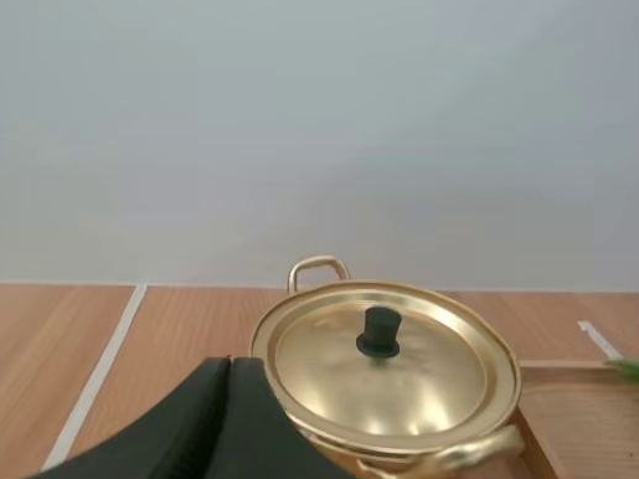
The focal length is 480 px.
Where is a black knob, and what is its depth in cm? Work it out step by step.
Position in the image: (377, 343)
Edge pixels: (376, 358), (380, 307)
Span in the image = sqrt((380 - 376)^2 + (358 - 307)^2) = 51 px
True span ≈ 3.1 cm
Depth = focal length * true span / span in the image = 480 * 3.1 / 51 = 29.2 cm
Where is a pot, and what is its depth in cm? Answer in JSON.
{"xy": [393, 377], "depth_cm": 28.6}
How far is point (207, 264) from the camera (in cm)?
51.3
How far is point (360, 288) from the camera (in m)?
0.382
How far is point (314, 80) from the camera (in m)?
0.424
